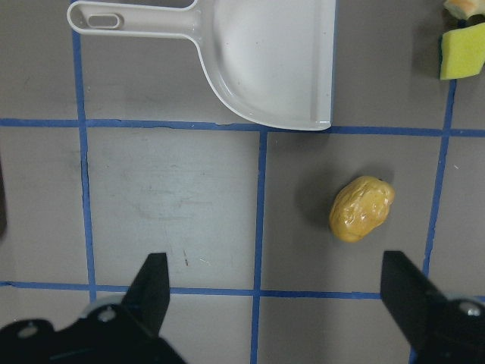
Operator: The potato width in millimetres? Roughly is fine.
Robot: 64 millimeters.
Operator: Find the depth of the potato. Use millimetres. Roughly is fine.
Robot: 442 millimeters.
